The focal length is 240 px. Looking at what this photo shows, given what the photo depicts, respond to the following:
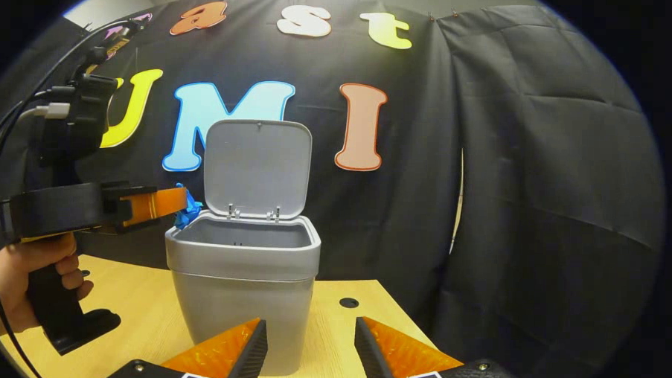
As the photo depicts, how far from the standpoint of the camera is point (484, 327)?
533mm

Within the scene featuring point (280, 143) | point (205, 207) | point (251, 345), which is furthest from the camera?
point (205, 207)

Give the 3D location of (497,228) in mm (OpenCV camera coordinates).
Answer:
(489, 112, 580)

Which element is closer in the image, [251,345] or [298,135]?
[251,345]

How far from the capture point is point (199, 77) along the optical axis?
0.533 metres

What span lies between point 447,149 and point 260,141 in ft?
1.947

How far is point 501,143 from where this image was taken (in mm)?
582

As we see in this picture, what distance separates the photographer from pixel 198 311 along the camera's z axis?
0.733ft

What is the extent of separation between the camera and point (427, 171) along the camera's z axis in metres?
0.734

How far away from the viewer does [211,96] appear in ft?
1.768

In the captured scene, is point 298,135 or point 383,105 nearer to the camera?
point 298,135

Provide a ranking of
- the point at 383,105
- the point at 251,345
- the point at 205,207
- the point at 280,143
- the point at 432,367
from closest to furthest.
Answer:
the point at 432,367 → the point at 251,345 → the point at 280,143 → the point at 205,207 → the point at 383,105

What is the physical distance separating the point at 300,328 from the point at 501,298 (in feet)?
2.123

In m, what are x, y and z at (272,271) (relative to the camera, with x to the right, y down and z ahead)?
(-0.068, 0.102, 0.235)

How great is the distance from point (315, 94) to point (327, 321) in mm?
671

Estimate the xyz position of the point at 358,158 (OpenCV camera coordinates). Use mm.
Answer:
(66, -103, 686)

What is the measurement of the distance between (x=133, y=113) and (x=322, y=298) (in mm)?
845

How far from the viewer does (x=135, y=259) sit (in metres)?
0.537

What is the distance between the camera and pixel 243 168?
15.38 inches

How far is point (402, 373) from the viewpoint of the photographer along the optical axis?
6.7 centimetres

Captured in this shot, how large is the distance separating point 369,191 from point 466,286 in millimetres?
484

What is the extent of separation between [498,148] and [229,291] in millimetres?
777
